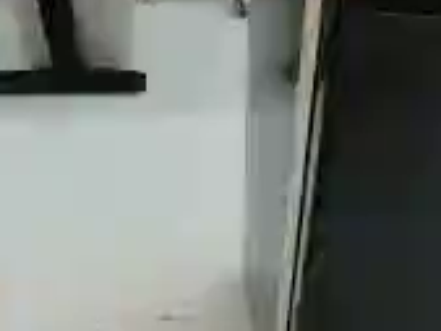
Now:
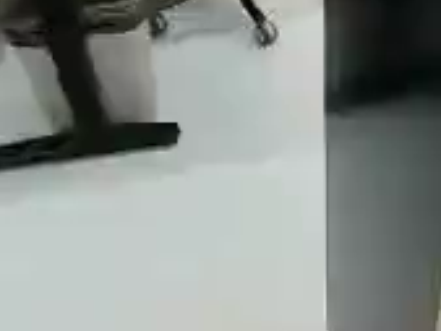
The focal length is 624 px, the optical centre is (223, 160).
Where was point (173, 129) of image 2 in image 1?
[141, 78]
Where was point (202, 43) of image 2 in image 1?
[183, 6]
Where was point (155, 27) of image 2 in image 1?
out of view
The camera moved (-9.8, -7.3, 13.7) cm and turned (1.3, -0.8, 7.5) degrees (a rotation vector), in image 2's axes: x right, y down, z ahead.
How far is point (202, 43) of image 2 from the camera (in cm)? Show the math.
Match in image 1: (183, 6)
Lens distortion: small
With the camera's turn undone = (183, 6) rotated by (-1.3, 0.8, -7.5) degrees = (173, 27)
Shift in x = 173 - 202 = -29 px
Pixels from centre = 173 - 223 = -50 px
Depth = (focal length · move right - pixels from centre · move ahead) / shift = (624 · (-9.8) - (-50) · 13.7) / (-29) = (-6115.2 - (-685)) / (-29) = -5430.2 / (-29) = 187.2 cm
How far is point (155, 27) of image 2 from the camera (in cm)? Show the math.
Match in image 1: out of view, so can't triangulate
Estimated depth ≈ 195.2 cm
